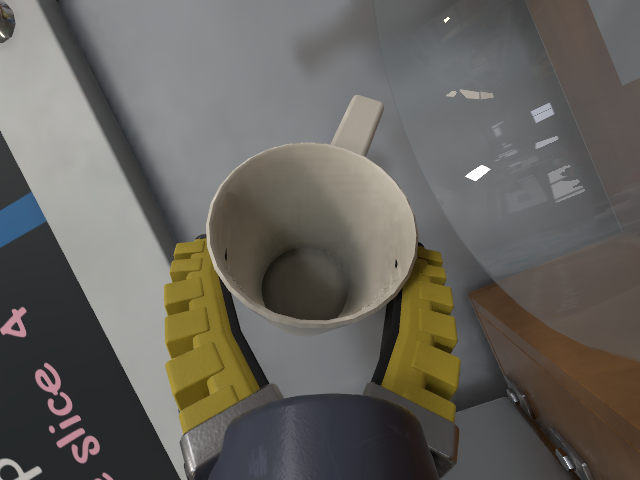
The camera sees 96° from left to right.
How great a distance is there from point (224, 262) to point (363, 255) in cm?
8.0

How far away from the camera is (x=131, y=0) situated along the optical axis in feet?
0.823

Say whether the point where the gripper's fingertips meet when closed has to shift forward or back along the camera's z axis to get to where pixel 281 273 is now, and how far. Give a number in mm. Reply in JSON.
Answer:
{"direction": "forward", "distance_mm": 64}

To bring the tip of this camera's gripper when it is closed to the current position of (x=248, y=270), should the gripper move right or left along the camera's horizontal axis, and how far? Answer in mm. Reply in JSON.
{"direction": "left", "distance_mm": 34}

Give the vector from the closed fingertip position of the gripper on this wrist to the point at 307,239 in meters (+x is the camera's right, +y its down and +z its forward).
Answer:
(-0.005, -0.014, 0.065)

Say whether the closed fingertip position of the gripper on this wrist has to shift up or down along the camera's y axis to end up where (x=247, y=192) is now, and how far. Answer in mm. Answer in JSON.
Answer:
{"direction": "up", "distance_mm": 35}

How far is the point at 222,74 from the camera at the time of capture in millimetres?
248

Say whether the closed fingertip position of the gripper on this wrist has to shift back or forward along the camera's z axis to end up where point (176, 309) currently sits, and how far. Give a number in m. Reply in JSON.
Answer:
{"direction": "back", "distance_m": 0.031}

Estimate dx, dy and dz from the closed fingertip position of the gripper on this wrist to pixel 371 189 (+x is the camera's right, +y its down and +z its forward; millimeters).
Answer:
(27, -37, 11)

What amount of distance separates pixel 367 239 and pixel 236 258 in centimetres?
6.7

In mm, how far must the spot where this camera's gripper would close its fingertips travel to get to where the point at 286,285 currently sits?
65

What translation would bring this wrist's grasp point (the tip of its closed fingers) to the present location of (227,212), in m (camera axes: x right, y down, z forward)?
(-0.034, -0.025, -0.004)

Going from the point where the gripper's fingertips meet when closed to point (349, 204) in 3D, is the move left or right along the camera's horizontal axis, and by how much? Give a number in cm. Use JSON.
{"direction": "right", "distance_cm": 1.9}

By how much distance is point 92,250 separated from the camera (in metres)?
0.253

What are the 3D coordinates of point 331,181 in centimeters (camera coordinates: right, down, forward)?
(0.6, -2.9, 14.2)

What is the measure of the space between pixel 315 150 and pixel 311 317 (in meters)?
0.098

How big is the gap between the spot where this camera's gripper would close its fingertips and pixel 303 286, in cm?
6.4

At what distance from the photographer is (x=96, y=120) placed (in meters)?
0.240

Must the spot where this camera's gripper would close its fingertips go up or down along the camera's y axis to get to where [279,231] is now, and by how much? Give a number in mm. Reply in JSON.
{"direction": "up", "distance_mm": 19}

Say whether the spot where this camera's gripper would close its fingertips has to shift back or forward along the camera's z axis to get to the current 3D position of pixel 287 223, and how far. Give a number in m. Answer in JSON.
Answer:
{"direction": "forward", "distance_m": 0.046}
